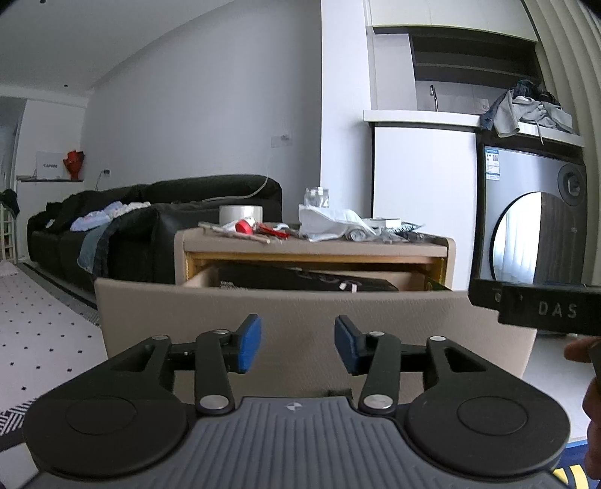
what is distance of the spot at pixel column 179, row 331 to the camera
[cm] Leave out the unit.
18.1
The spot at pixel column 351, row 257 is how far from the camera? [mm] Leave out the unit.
411
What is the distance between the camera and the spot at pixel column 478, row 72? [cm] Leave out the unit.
113.0
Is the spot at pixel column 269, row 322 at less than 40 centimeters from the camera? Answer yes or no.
yes
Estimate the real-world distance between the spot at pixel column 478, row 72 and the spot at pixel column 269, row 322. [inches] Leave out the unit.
71.4
